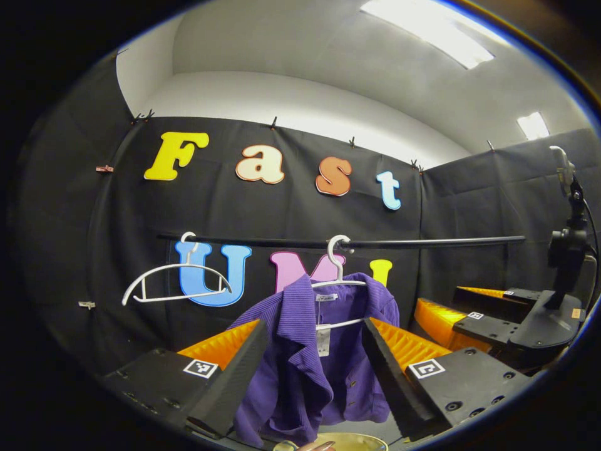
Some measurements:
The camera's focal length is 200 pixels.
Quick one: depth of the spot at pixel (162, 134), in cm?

79.6 cm

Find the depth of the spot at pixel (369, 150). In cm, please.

115.3 cm

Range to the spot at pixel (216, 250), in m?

0.762 m

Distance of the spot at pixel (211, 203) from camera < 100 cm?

yes

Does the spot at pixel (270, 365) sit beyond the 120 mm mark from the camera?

yes

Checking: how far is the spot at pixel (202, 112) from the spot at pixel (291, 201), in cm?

105.4 cm

